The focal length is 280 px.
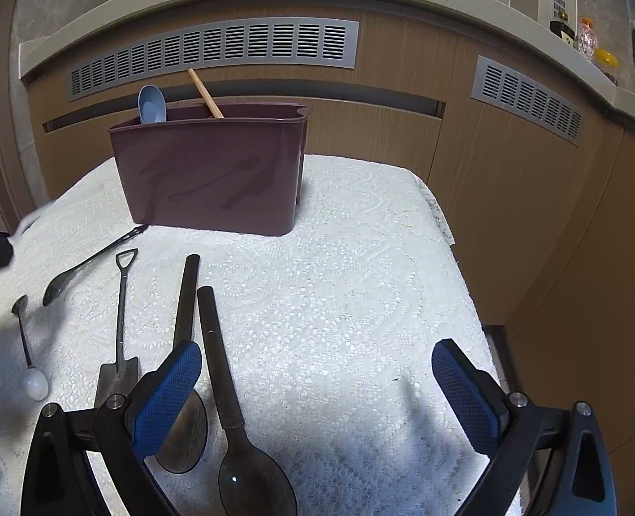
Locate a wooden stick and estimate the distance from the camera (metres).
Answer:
[205,93], 0.224 metres

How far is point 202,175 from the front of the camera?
20.8cm

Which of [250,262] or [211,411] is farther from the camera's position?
[250,262]

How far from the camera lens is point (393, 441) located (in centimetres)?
11.8

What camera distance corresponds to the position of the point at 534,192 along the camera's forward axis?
423 mm

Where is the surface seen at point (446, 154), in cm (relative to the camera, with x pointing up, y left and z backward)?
(17.6, -21.9, -40.8)

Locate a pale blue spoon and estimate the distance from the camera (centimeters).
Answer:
(152, 103), 21.7 centimeters

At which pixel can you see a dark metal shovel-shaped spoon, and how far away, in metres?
(119, 337), 0.146 metres

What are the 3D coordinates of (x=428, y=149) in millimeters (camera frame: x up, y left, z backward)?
(180, -184, -408)

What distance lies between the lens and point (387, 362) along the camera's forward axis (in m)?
0.157

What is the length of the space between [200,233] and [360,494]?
0.782ft

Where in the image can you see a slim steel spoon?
[62, 282]

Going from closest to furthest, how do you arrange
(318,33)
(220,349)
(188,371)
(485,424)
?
1. (485,424)
2. (188,371)
3. (220,349)
4. (318,33)

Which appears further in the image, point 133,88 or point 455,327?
point 133,88

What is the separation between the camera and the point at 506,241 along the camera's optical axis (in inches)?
19.88

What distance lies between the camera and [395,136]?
0.400 m

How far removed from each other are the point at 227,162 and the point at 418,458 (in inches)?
9.33

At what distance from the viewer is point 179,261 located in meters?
0.209

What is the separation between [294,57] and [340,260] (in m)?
0.321

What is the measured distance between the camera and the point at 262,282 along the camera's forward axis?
0.201 m

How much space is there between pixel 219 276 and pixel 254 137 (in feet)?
0.353
